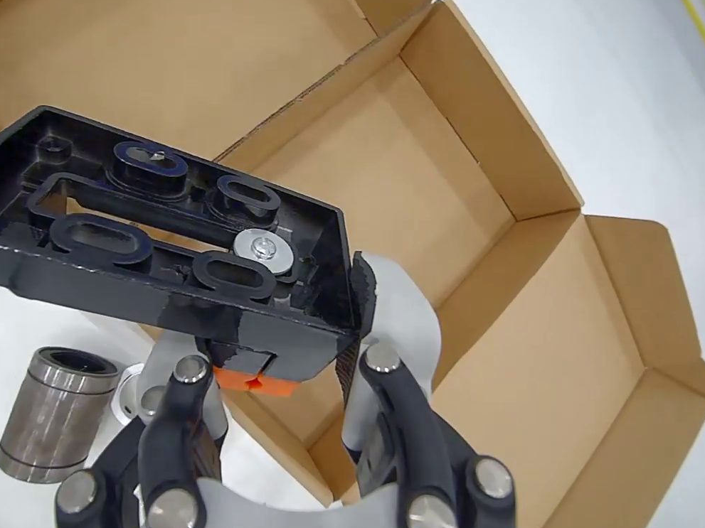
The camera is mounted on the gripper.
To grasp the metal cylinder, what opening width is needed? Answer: 4.9 cm
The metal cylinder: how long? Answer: 8.2 cm
